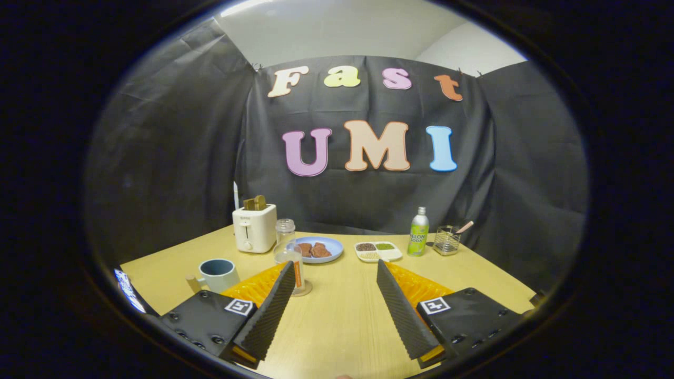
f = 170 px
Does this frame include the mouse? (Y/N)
N.
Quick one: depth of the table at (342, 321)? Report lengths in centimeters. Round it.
The camera is 26 centimeters from the table at (342, 321).
